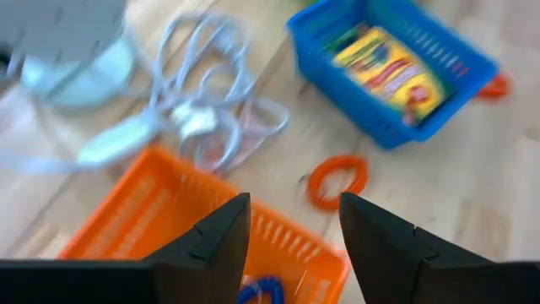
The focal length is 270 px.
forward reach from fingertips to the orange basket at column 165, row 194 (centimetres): 9.0
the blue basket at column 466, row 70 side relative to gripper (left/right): right
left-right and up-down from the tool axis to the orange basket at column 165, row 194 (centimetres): left by 9.2 and down by 4.5
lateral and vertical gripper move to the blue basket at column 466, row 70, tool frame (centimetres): right by 16.4 and up by 4.3
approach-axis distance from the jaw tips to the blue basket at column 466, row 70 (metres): 0.160
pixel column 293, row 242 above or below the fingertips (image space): below
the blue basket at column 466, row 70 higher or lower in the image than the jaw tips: higher
